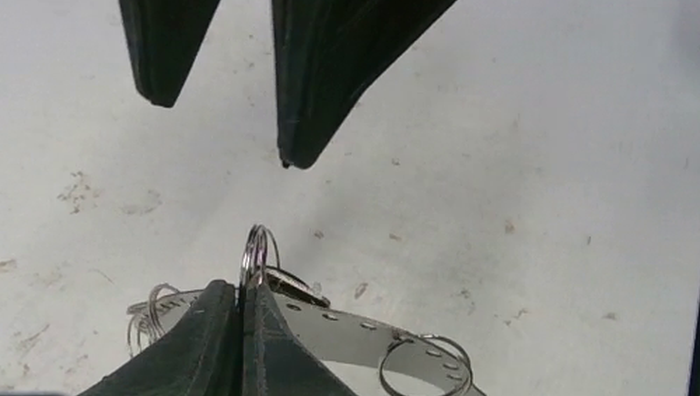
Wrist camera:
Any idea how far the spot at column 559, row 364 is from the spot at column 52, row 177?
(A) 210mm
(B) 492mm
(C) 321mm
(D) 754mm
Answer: (C) 321mm
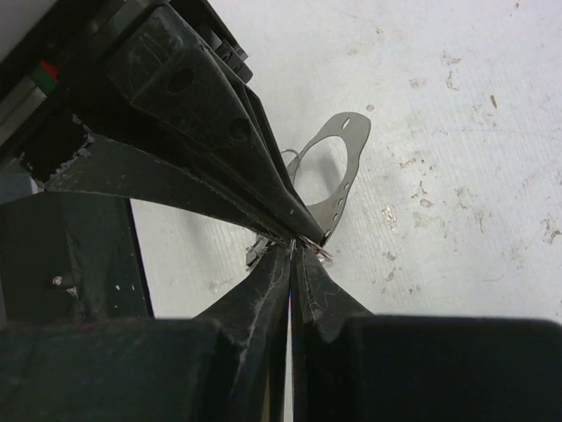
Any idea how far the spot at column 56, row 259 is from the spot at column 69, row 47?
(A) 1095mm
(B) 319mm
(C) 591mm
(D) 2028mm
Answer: (B) 319mm
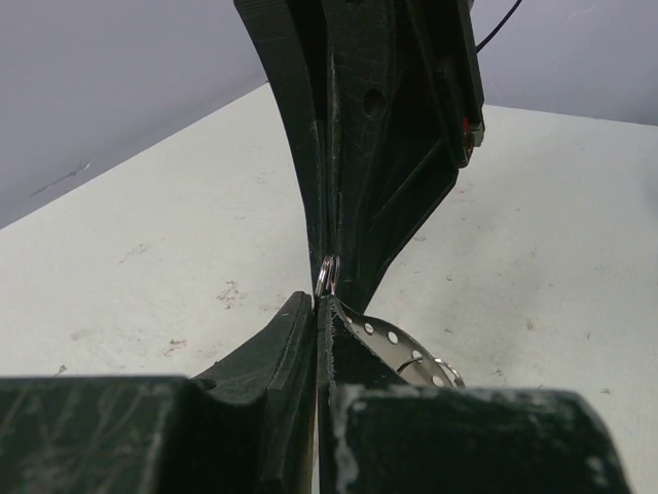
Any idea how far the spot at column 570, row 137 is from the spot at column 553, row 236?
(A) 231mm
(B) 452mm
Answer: (A) 231mm
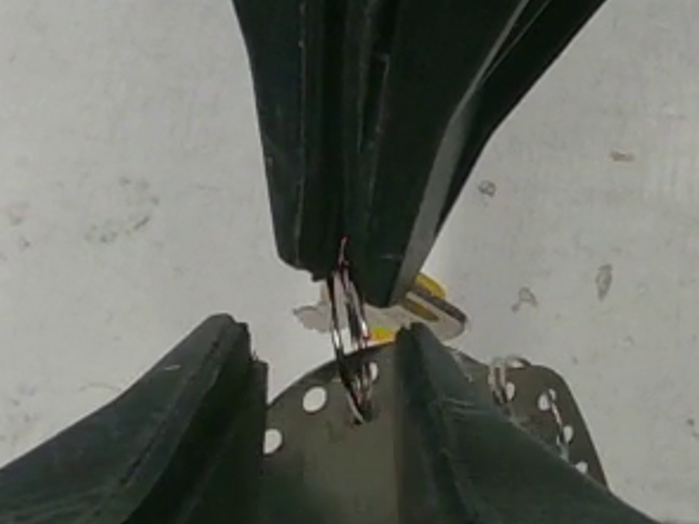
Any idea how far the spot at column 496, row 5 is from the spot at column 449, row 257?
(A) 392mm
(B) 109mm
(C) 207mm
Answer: (C) 207mm
